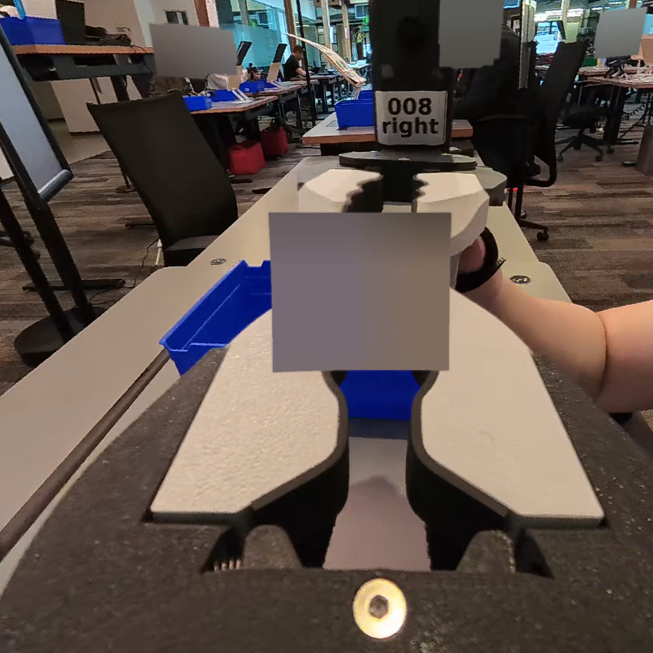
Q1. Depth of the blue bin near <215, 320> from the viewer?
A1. About 22.1 in.

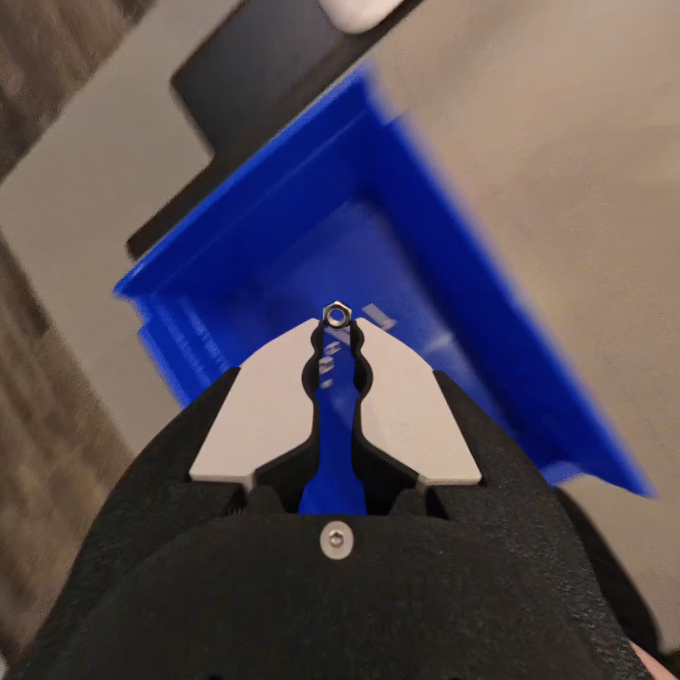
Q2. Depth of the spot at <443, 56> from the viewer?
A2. About 9.3 in.

